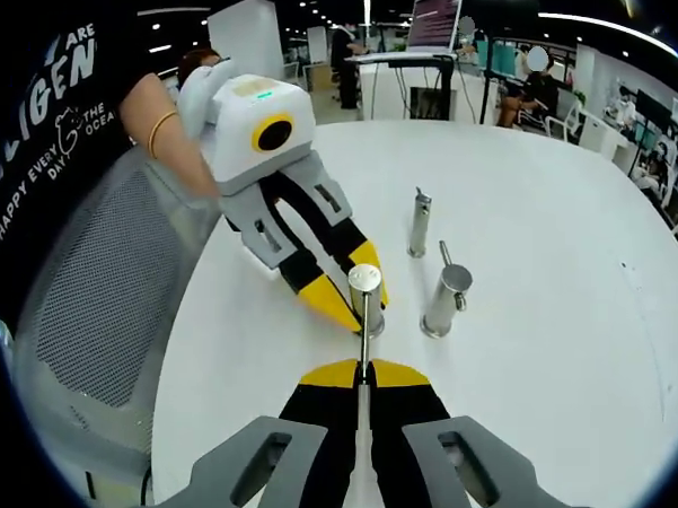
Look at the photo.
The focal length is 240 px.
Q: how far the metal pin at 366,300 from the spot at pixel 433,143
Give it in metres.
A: 0.387 metres or so.
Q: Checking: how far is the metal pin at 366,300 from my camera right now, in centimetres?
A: Around 13.0 centimetres.
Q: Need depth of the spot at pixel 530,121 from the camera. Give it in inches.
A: About 55.0 inches.
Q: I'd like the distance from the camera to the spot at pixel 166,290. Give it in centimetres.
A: I'd say 25.5 centimetres.
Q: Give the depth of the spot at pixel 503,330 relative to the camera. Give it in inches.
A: The camera is 6.2 inches from the spot at pixel 503,330.
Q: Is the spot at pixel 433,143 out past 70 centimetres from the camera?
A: No.
